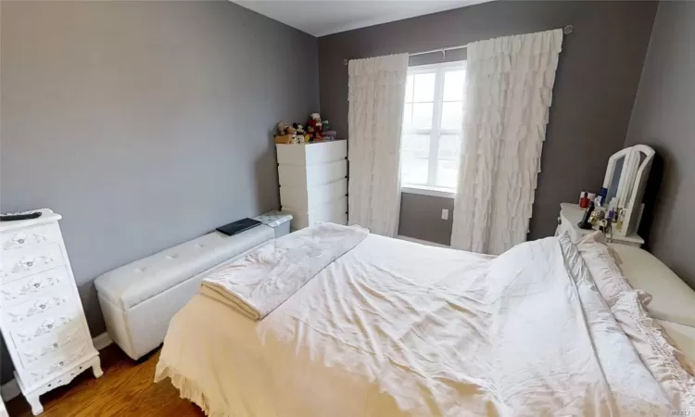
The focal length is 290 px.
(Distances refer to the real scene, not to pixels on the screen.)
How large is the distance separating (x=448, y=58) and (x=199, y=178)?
8.37 ft

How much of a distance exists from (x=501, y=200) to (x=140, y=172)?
9.87 ft

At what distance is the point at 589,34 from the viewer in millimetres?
2227

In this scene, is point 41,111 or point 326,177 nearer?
point 41,111

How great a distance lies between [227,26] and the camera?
2.47 metres

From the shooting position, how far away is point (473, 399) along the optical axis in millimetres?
860

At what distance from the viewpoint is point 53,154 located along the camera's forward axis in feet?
5.36

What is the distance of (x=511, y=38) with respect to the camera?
242 cm

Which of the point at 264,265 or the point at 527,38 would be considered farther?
the point at 527,38

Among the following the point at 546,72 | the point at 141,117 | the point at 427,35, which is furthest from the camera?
the point at 427,35

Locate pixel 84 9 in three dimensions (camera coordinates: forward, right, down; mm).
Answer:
(1663, -1510, -1142)

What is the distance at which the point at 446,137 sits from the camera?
304cm

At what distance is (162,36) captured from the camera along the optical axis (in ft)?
6.73

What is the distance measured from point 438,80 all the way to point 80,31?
277cm

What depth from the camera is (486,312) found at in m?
1.26

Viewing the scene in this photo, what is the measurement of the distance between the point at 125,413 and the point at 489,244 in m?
3.02

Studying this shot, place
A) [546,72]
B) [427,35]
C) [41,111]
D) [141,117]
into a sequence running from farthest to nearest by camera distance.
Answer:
[427,35] > [546,72] > [141,117] > [41,111]

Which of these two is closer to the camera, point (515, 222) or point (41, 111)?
point (41, 111)

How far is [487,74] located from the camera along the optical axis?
2568mm

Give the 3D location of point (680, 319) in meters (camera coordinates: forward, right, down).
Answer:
(1.03, 1.18, 0.39)

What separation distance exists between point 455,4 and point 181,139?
262cm

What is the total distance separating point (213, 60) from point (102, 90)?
89 cm

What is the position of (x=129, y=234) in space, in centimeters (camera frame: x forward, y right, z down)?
(202, -152, 18)
